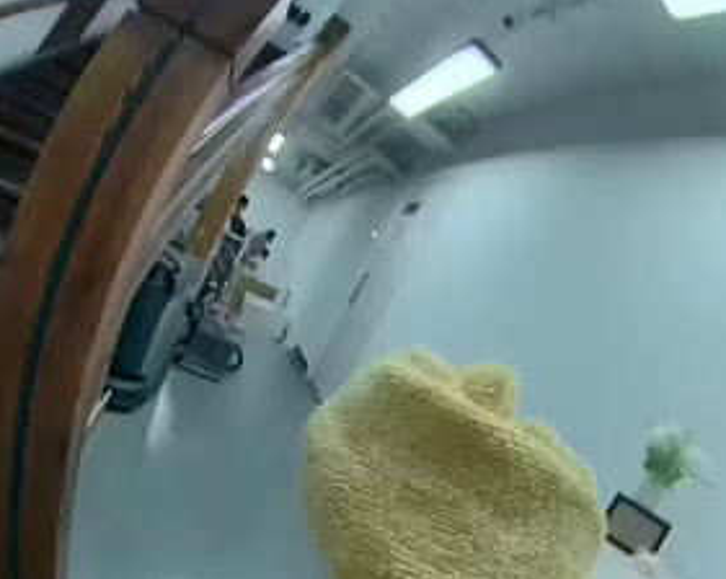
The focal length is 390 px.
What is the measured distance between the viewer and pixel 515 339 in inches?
60.86

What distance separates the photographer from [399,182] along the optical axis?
13.280 feet

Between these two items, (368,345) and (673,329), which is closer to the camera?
(673,329)

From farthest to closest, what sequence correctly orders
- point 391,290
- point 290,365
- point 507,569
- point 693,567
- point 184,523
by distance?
1. point 290,365
2. point 391,290
3. point 184,523
4. point 693,567
5. point 507,569

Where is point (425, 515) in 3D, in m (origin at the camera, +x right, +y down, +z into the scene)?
(0.010, 0.041, 0.063)

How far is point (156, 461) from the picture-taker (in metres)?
1.52

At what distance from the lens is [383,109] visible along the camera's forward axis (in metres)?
3.28

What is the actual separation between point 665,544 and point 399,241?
113.10 inches

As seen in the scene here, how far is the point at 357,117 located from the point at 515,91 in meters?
1.67

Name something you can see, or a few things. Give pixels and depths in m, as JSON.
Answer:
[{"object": "yellow cloth", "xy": [456, 528], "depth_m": 0.060}]

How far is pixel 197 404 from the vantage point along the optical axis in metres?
2.18

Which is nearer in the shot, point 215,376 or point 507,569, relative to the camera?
point 507,569

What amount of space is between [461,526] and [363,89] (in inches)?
137.64

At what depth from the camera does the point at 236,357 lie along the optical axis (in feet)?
9.66

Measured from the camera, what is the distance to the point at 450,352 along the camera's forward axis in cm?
190.0

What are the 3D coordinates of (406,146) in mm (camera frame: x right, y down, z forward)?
(364, -1355, 3811)

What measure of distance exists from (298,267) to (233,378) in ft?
9.93

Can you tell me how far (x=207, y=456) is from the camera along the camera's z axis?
1746 millimetres
